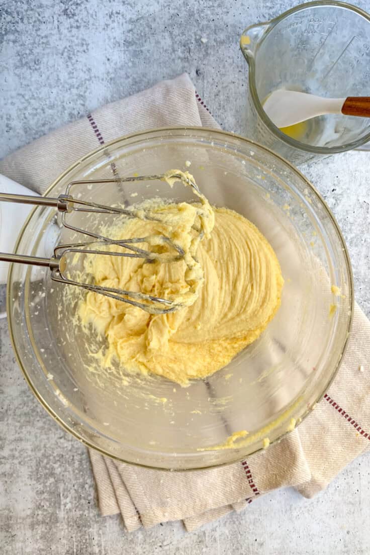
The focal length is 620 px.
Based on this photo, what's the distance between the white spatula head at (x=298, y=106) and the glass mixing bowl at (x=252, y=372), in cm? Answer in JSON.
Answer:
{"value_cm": 21.6}
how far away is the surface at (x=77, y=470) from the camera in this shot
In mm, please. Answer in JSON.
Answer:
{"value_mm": 535}
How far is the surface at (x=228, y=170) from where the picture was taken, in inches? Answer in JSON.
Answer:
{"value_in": 19.8}
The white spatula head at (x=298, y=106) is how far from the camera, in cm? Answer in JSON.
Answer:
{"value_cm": 48.9}
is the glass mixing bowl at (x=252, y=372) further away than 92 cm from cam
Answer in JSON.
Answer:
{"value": false}
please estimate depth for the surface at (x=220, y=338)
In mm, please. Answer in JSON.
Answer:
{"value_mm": 513}
